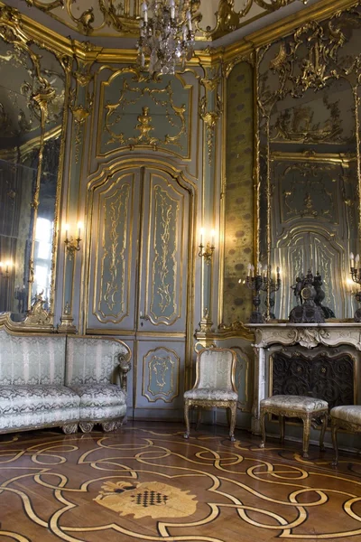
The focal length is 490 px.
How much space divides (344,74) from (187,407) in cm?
374

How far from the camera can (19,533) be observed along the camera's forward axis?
89.4 inches

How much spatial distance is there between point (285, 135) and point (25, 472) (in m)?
4.18

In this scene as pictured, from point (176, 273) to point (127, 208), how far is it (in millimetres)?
994

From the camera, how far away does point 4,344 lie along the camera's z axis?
4.89 metres

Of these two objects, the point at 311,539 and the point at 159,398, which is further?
the point at 159,398

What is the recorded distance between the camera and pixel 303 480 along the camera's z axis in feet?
10.8

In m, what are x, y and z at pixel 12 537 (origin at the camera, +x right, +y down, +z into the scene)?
(-0.76, 1.21, 2.23)

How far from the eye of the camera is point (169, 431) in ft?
16.2

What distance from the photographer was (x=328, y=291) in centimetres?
478

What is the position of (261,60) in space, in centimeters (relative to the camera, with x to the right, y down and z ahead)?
(96, -248, 582)

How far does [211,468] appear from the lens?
352 cm

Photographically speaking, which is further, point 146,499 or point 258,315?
point 258,315

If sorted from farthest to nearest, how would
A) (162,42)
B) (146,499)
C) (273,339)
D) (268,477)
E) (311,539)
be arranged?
(273,339) > (162,42) > (268,477) > (146,499) > (311,539)

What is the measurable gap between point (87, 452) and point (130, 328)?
2012 millimetres

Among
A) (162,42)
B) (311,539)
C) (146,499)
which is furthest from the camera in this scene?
(162,42)

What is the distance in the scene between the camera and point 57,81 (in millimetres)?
6035

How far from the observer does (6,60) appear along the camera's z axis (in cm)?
557

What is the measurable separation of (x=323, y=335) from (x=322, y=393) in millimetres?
565

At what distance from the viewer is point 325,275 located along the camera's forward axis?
483 cm

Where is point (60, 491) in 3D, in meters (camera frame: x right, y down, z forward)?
(-0.70, 1.28, 2.86)

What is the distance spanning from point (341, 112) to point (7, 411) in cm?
429

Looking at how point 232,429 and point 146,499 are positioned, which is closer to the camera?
point 146,499
